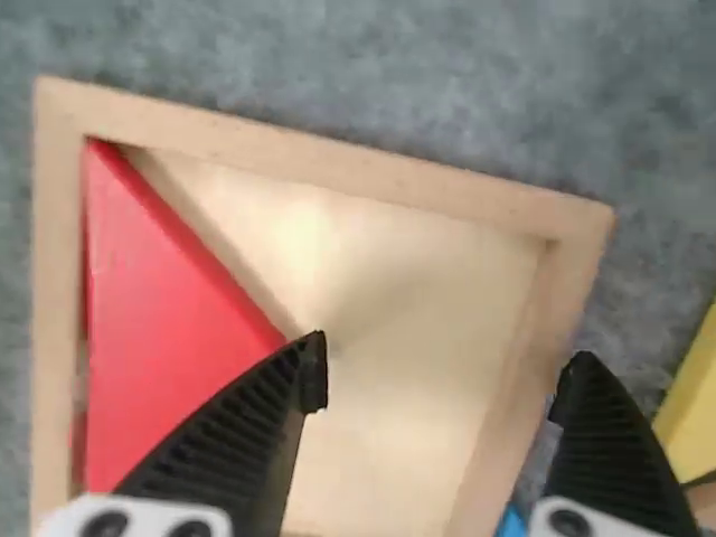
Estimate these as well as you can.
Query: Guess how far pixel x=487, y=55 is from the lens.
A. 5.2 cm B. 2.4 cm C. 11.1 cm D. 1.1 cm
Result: C. 11.1 cm
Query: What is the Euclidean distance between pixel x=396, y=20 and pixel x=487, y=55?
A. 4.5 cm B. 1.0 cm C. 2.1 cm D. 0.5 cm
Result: C. 2.1 cm
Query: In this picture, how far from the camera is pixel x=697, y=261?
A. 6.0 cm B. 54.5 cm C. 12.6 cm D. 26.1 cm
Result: C. 12.6 cm
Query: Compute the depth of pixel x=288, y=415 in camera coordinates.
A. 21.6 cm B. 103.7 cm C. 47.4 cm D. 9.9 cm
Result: D. 9.9 cm
